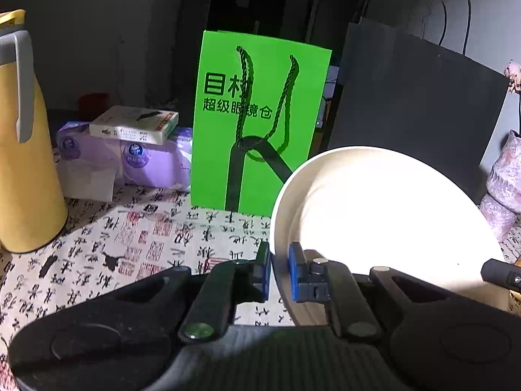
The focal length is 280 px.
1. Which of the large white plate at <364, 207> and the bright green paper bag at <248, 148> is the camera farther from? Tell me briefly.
The bright green paper bag is deeper.
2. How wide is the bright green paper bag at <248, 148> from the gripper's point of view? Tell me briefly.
I'd estimate 6.7 inches.
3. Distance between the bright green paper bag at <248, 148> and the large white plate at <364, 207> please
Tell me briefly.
Roughly 8.8 inches.
